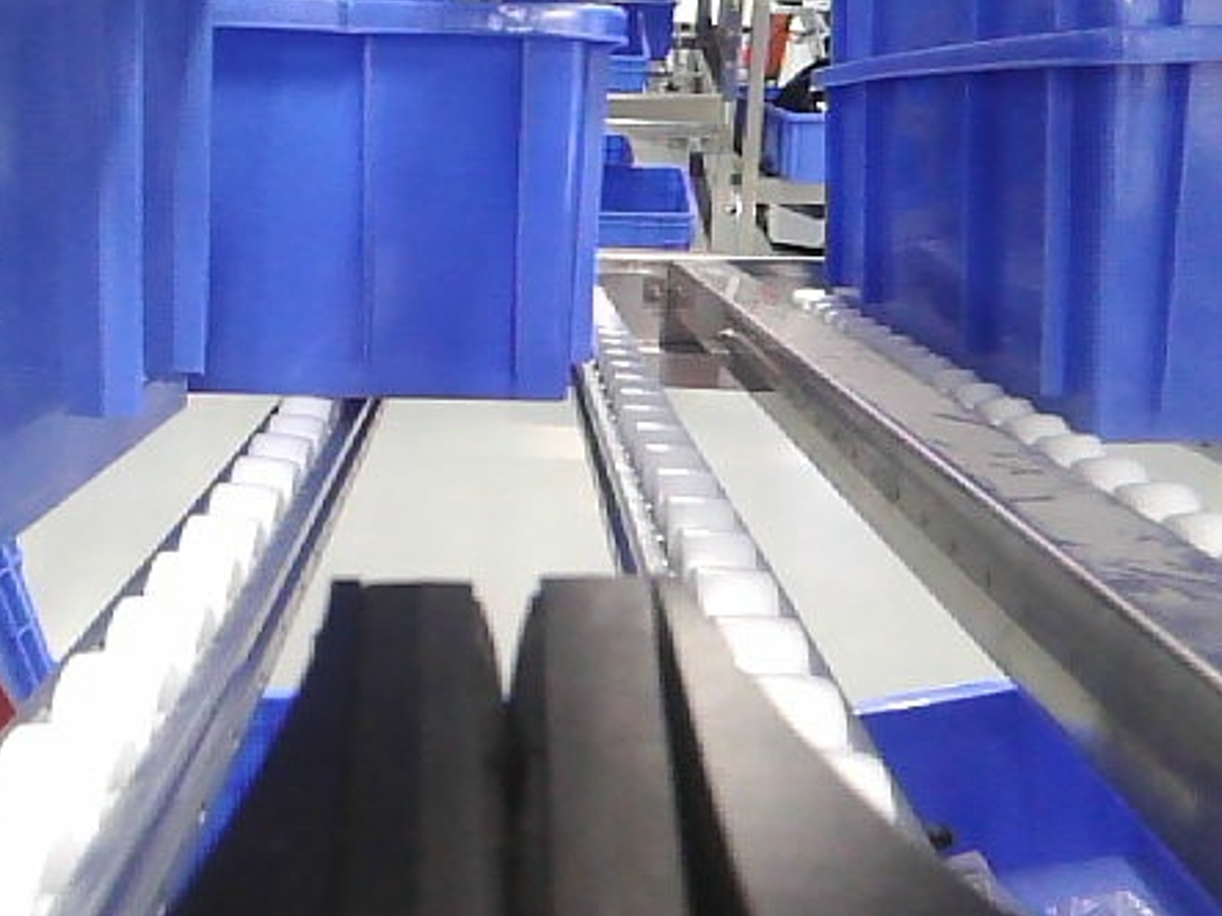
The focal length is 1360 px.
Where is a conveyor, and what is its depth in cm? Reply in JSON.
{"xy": [1209, 696], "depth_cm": 26.6}
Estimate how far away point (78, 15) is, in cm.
32.2
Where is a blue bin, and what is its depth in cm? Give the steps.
Pixel: (417, 139)
Edges: (402, 393), (420, 4)
Size in pixels = √((420 − 402)² + (393 − 4)²) = 389 px
Real size ≈ 16.7 cm
Depth = focal length × real size / size in pixels = 1360 × 16.7 / 389 = 58.4 cm
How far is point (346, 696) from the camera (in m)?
0.097
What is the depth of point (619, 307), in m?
1.040
